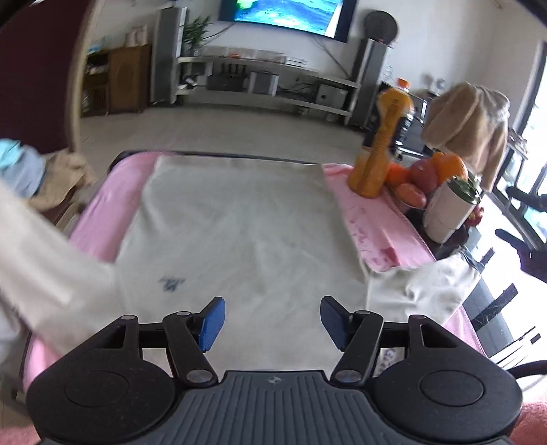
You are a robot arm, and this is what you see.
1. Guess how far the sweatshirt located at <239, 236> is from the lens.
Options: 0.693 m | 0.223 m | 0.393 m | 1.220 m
0.393 m
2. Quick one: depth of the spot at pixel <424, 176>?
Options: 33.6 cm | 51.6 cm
51.6 cm
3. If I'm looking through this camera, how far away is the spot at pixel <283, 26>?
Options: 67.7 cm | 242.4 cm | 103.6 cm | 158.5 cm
158.5 cm
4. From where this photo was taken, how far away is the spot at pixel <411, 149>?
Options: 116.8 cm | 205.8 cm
205.8 cm
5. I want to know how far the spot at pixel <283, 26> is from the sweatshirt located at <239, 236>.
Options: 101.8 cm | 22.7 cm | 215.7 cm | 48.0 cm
215.7 cm
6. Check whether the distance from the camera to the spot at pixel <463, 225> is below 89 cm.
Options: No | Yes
Yes
